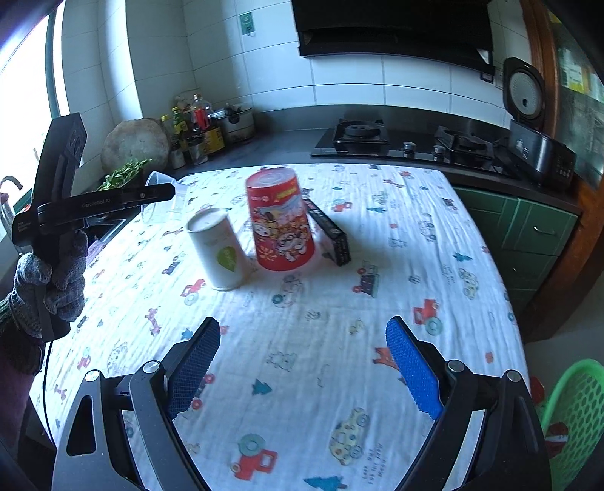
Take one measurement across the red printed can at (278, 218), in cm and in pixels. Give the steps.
Actual size ≈ 6.0 cm
Edges: (252, 223), (306, 214)
Apparent size = √((306 − 252)² + (223 − 214)²) = 55 px
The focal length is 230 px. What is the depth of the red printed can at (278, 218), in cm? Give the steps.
Depth = focal length × actual size / apparent size = 230 × 6.0 / 55 = 25.1 cm
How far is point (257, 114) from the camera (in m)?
1.01
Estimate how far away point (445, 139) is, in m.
0.68
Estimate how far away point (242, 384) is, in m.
0.18
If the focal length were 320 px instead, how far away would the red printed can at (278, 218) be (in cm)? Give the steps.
Depth = focal length × actual size / apparent size = 320 × 6.0 / 55 = 34.9 cm
